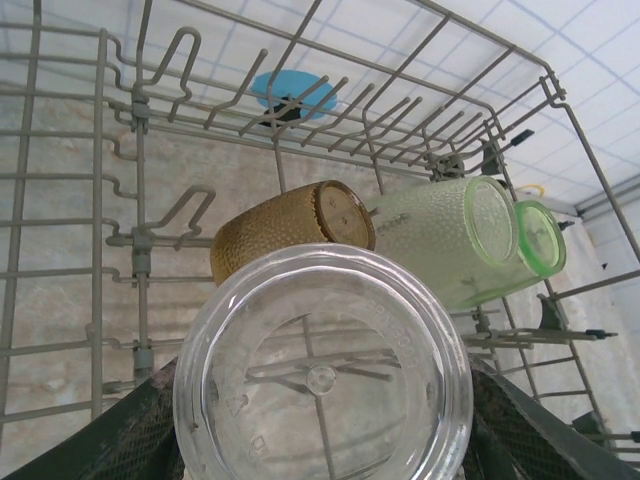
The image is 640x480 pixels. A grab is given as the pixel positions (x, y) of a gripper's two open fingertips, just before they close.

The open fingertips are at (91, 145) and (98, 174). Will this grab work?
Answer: No

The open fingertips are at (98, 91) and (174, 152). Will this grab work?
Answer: No

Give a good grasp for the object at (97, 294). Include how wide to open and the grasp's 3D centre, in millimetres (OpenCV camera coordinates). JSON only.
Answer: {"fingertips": [[68, 193], [119, 197]], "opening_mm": 27, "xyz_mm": [-134, -28, 233]}

